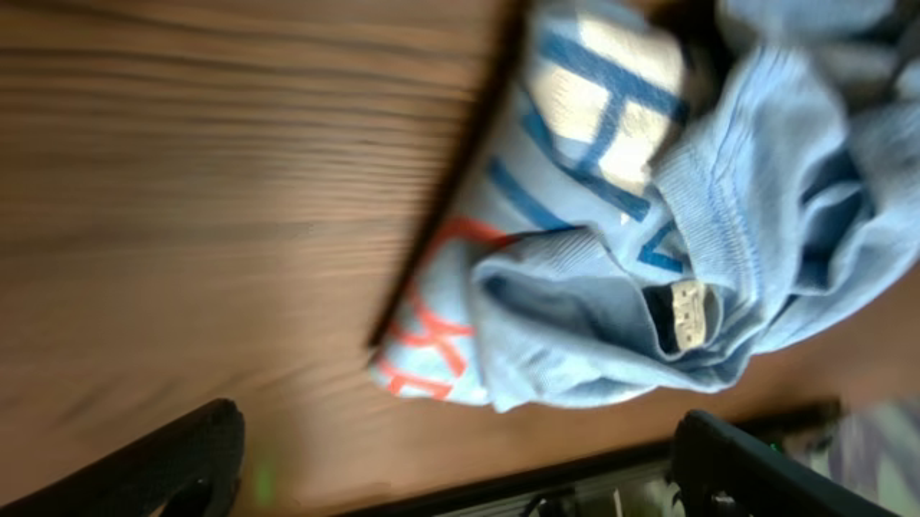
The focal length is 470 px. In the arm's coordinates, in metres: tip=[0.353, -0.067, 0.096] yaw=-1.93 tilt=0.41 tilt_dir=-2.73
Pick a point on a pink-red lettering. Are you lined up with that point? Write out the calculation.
Pink-red lettering: pixel (453, 356)
Going straight down, the gripper lands at: (374, 161)
Error right in the picture: about 0.021 m
Error up in the picture: about -0.089 m
Picture right, in the arm's axes = (cos(yaw), sin(yaw)) = (cos(-1.93), sin(-1.93)) = (-0.352, -0.936)
Picture up, in the arm's axes = (-sin(yaw), cos(yaw)) = (0.936, -0.352)
Move = error right * picture right + error up * picture up = 0.021 * (-0.352, -0.936) + (-0.089) * (0.936, -0.352) = (-0.091, 0.012) m
Goal = tip + move = (0.353, -0.067) + (-0.091, 0.012) = (0.262, -0.055) m
Distance to move = sqrt((-0.091)^2 + 0.012^2) = 0.092 m
Lined up (within 0.02 m)? 0.092 >= 0.02, so no
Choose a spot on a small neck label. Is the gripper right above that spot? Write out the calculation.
Small neck label: pixel (687, 312)
Going straight down, the gripper lands at: (374, 161)
Error right in the picture: about 0.105 m
Error up in the picture: about -0.047 m
Picture right, in the arm's axes = (cos(yaw), sin(yaw)) = (cos(-1.93), sin(-1.93)) = (-0.352, -0.936)
Picture up, in the arm's axes = (-sin(yaw), cos(yaw)) = (0.936, -0.352)
Move = error right * picture right + error up * picture up = 0.105 * (-0.352, -0.936) + (-0.047) * (0.936, -0.352) = (-0.081, -0.082) m
Goal = tip + move = (0.353, -0.067) + (-0.081, -0.082) = (0.272, -0.149) m
Distance to move = sqrt((-0.081)^2 + (-0.082)^2) = 0.115 m
Lined up (within 0.02 m)? 0.115 >= 0.02, so no
